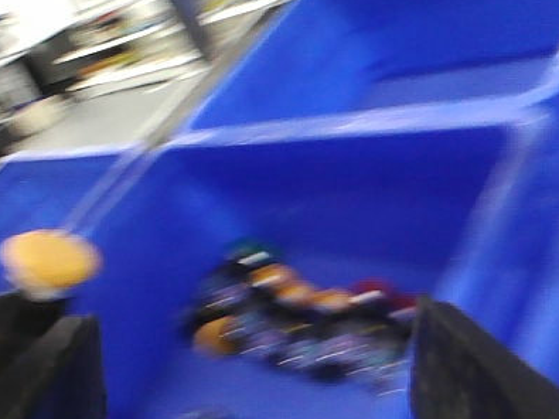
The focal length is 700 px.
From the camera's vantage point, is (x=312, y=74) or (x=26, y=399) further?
(x=312, y=74)

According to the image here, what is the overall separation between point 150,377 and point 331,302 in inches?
8.70

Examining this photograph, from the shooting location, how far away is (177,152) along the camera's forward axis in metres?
0.709

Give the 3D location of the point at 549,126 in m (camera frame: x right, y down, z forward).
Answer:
(0.158, -0.049, 0.417)

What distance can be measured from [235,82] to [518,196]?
453mm

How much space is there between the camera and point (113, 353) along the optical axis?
0.683m

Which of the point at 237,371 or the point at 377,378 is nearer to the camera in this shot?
the point at 377,378

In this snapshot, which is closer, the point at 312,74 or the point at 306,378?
the point at 306,378

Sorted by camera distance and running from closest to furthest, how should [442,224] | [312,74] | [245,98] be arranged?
[442,224]
[245,98]
[312,74]

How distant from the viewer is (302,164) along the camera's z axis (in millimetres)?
600

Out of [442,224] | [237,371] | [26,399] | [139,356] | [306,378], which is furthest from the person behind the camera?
[139,356]

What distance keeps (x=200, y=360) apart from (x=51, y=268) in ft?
1.345

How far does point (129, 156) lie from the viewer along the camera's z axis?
75.2cm

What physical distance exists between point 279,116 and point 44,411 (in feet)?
2.457

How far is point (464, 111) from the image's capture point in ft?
1.550

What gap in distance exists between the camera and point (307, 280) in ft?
2.263

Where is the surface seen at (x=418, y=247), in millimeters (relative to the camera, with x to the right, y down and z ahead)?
(116, 31, 597)

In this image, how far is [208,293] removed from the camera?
0.715 metres

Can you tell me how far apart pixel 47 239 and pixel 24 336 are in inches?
1.75

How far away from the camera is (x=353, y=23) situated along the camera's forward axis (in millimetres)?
899

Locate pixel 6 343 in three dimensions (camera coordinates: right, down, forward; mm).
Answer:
(-123, 60, 312)

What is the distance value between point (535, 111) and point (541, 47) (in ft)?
1.291

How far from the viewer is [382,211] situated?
586 mm
